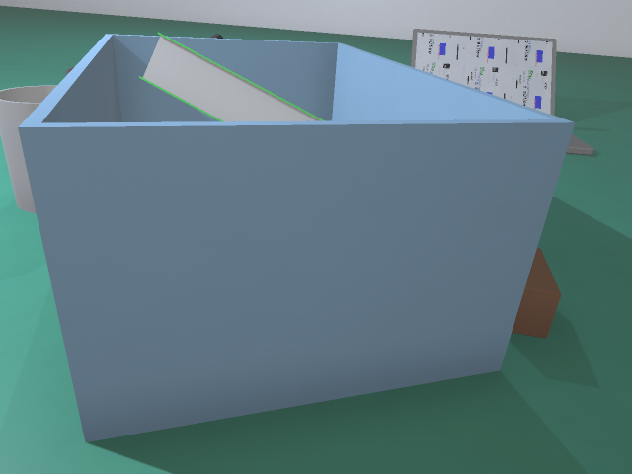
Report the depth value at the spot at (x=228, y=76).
313 mm

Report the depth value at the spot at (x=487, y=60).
1038 mm

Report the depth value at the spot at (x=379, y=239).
255 mm

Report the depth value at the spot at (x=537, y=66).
1032 mm

